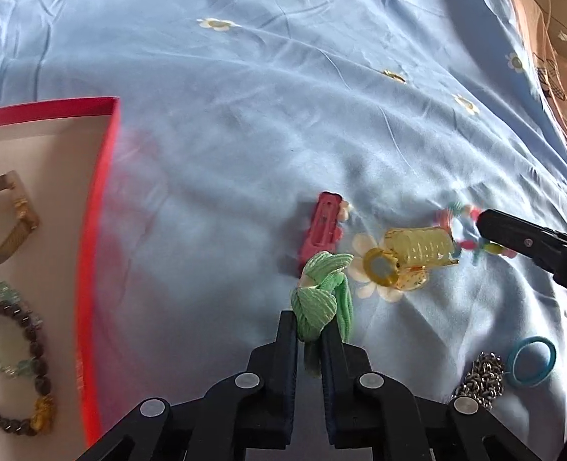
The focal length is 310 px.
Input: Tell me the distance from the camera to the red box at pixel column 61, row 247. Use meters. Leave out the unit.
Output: 0.130
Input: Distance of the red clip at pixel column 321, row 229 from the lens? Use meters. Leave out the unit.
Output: 0.167
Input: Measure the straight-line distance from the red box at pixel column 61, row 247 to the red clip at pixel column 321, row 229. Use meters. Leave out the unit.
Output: 0.141
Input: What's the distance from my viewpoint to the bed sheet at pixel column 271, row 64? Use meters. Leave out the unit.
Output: 0.257
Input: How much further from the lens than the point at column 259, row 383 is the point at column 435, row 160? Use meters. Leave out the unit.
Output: 0.162
